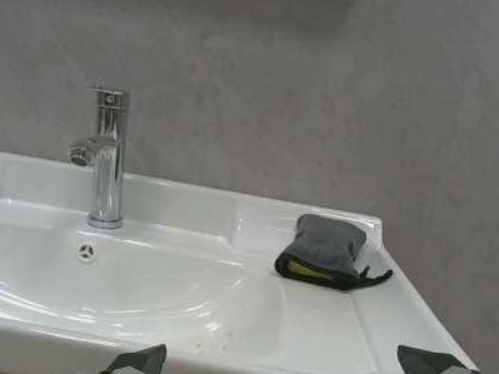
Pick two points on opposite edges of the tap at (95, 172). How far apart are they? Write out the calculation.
Physical size ≈ 19.1 cm
Endpoints: (93, 225), (100, 88)
Size in pixels = √((100 - 93)² + (225 - 88)²) = 137 px
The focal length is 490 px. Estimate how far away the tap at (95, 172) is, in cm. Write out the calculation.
Depth = focal length × physical size / size in pixels = 490 × 19.1 / 137 = 68.3 cm
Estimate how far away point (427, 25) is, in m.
0.689
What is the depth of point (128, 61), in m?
0.718
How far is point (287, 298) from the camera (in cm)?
54.9
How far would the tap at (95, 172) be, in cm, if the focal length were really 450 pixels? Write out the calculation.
Depth = focal length × physical size / size in pixels = 450 × 19.1 / 137 = 62.7 cm
